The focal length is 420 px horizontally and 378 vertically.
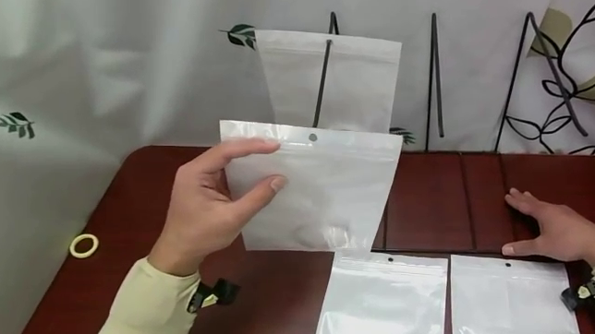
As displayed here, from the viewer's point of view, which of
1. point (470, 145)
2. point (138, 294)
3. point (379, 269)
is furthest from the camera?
point (470, 145)

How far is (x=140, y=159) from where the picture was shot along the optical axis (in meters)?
0.820

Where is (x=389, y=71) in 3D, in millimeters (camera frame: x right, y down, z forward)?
(109, -125, 503)

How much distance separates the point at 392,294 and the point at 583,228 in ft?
0.856

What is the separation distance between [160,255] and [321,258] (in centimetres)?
24.4

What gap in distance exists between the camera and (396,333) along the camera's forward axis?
505 mm

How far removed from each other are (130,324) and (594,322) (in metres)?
0.522

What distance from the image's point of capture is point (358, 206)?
463mm

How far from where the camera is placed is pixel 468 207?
62.1 cm

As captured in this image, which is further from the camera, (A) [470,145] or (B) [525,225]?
(A) [470,145]

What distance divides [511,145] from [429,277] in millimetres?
297

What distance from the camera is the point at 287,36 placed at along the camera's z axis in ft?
1.634

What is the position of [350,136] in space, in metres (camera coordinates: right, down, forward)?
(0.048, -0.030, 0.386)

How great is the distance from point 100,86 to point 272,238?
37.3cm

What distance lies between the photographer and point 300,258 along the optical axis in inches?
23.66

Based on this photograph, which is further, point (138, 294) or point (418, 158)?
point (418, 158)

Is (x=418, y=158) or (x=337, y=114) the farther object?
(x=418, y=158)

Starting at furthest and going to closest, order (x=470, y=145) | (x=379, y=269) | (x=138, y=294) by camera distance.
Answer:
(x=470, y=145), (x=379, y=269), (x=138, y=294)

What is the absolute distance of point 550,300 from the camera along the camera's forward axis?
49.0 centimetres

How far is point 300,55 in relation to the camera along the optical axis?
1.663 ft

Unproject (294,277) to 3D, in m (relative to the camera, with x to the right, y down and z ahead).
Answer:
(-0.003, 0.169, 0.586)

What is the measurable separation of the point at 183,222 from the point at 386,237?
31.6 cm

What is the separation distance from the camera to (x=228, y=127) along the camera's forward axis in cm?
39.7
